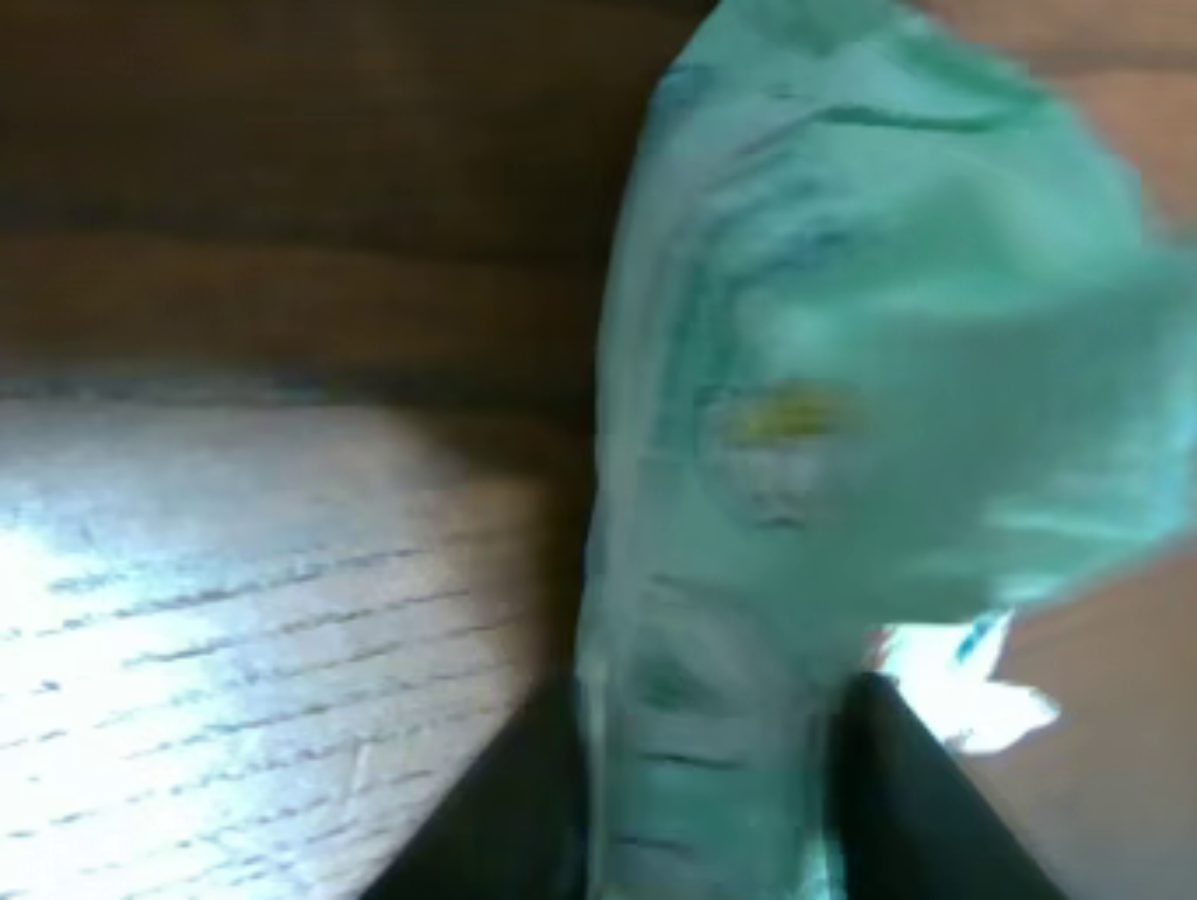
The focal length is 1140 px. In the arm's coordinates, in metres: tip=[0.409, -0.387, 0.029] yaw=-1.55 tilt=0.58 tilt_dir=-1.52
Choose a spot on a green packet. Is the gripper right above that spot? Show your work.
Green packet: at (922, 341)
Going straight down, the gripper lands at: (690, 741)
Gap right in the image ≈ 0.019 m
Gap up in the image ≈ 0.034 m
Image right, in the arm's axes = (cos(yaw), sin(yaw)) = (cos(-1.55), sin(-1.55)) = (0.021, -1.000)
Image up, in the arm's axes = (-sin(yaw), cos(yaw)) = (1.000, 0.021)
Move = gap right × image right + gap up × image up = 0.019 × (0.021, -1.000) + 0.034 × (1.000, 0.021) = (0.034, -0.018) m
Goal = tip + move = (0.409, -0.387) + (0.034, -0.018) = (0.443, -0.405) m
Length of the move = √(0.034² + (-0.018)²) = 0.038 m
Lined up (within 0.02 m)? 0.038 ≥ 0.02, so no
